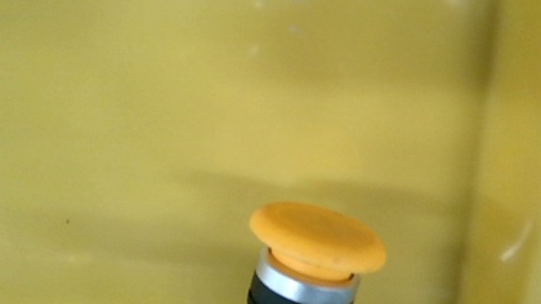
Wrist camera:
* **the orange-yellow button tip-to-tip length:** 0.039 meters
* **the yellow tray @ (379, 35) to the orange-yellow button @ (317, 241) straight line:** 0.070 meters
